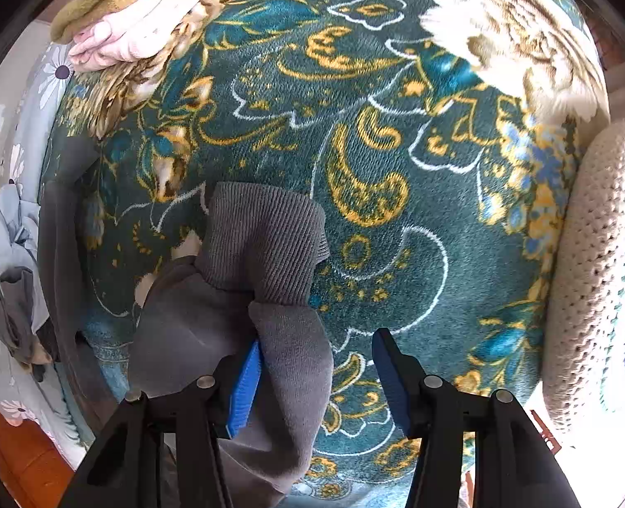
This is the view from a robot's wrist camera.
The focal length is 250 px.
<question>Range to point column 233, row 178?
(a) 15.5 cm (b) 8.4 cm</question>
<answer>a</answer>
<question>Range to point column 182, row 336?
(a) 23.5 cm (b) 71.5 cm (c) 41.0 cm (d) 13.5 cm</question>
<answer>d</answer>
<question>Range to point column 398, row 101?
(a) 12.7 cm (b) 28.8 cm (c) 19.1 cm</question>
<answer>a</answer>
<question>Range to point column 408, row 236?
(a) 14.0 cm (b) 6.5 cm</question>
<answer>a</answer>
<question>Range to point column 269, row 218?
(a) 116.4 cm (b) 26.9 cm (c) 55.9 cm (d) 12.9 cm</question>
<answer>d</answer>
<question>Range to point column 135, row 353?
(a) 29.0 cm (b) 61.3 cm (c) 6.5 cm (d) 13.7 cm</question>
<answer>d</answer>
